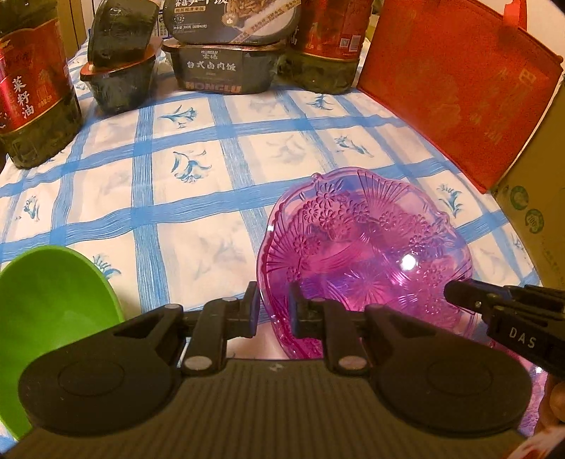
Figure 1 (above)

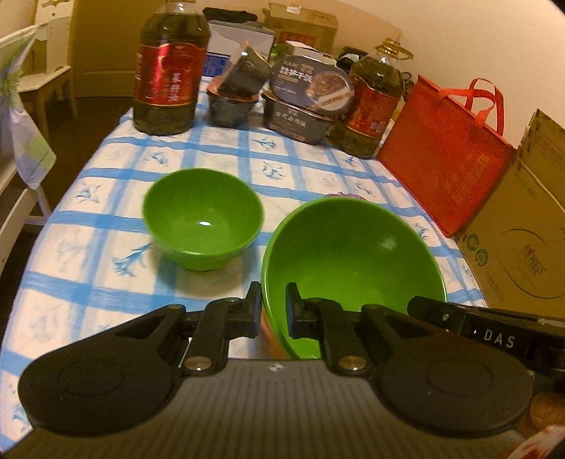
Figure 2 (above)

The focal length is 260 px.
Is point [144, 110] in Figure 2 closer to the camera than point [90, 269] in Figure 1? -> no
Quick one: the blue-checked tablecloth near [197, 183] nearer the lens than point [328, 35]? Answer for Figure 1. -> yes
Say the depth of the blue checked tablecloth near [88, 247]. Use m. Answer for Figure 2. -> approx. 0.296m
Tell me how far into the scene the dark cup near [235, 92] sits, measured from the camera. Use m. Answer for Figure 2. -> approx. 0.548m
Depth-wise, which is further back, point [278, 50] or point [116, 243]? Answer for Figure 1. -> point [278, 50]
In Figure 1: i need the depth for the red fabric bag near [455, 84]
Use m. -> approx. 0.296m
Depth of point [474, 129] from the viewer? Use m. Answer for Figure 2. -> approx. 0.439m
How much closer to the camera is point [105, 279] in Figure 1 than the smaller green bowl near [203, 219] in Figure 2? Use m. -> 0.236m
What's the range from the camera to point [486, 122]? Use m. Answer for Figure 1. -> approx. 0.284m
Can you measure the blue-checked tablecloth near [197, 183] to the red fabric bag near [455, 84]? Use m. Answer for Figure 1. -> approx. 0.406m
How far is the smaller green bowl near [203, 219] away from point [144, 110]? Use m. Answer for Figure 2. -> approx. 0.323m
